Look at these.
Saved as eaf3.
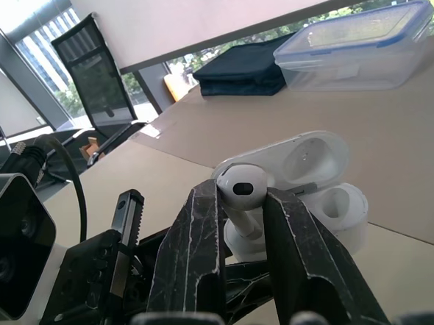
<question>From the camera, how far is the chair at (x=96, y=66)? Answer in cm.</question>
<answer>About 131.8 cm</answer>
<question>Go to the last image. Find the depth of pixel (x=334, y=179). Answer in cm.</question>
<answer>About 12.5 cm</answer>
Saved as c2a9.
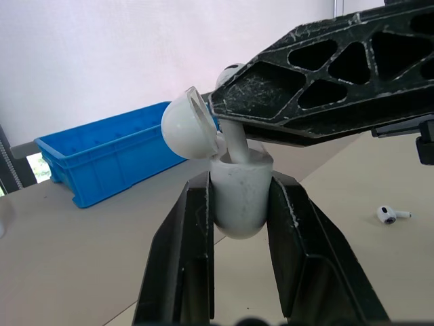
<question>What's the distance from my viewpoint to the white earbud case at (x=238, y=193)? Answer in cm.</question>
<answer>About 7.7 cm</answer>
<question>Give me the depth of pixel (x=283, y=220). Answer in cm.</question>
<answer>About 6.8 cm</answer>
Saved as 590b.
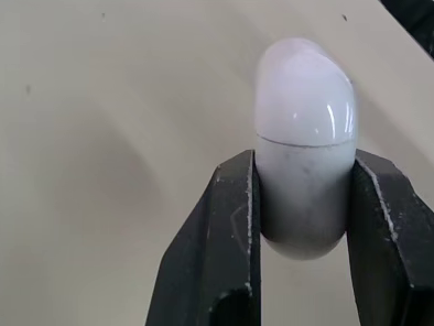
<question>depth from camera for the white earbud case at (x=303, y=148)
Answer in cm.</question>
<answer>About 7.7 cm</answer>
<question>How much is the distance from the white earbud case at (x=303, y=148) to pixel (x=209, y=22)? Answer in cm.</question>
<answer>About 22.7 cm</answer>
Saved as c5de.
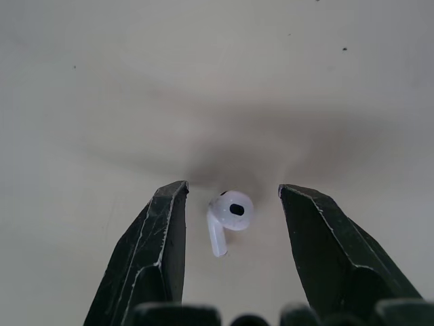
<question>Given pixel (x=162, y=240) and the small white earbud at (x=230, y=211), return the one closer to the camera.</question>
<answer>Pixel (x=162, y=240)</answer>
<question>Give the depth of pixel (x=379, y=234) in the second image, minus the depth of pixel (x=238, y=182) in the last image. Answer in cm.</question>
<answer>13.6 cm</answer>
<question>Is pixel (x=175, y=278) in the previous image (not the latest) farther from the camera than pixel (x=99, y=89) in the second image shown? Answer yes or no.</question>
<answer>No</answer>
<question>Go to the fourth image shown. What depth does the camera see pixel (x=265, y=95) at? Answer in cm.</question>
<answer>About 10.2 cm</answer>
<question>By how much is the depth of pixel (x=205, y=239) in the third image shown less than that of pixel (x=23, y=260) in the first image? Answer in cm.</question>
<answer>4.5 cm</answer>
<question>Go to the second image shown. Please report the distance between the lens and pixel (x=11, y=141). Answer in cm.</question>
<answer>About 57.6 cm</answer>
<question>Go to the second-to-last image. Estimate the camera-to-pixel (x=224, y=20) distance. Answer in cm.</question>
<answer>About 29.7 cm</answer>
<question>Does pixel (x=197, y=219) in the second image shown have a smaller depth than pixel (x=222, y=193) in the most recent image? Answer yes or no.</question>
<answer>Yes</answer>
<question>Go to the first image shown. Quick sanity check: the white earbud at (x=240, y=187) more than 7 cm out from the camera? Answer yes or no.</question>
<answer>Yes</answer>
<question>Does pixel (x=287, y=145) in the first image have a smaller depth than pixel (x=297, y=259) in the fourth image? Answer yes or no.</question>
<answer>No</answer>
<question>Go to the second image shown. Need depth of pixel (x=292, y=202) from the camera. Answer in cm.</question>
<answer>About 7.0 cm</answer>
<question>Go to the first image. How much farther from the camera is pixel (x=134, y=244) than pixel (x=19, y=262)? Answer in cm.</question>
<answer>About 4.2 cm</answer>
